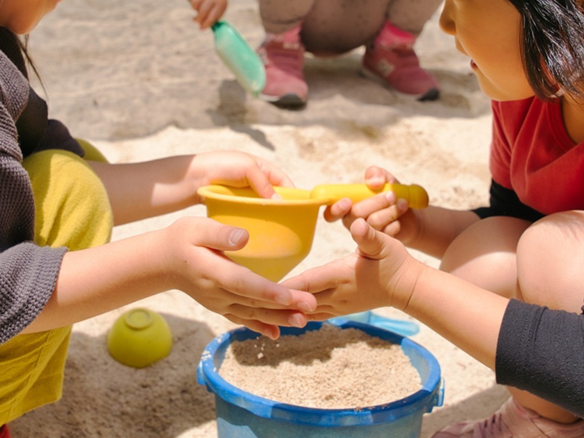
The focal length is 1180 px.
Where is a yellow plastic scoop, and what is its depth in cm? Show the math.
Pixel: (286, 217)
Edge pixels: (210, 217), (425, 192)
Size in pixels = √((425 - 210)² + (217 - 192)²) = 216 px
Actual size ≈ 15.3 cm
Distance from the camera = focal length × actual size / size in pixels = 1180 × 15.3 / 216 = 83.6 cm
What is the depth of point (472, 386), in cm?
112.7
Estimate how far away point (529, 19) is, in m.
0.809
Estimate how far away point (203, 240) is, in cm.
80.2
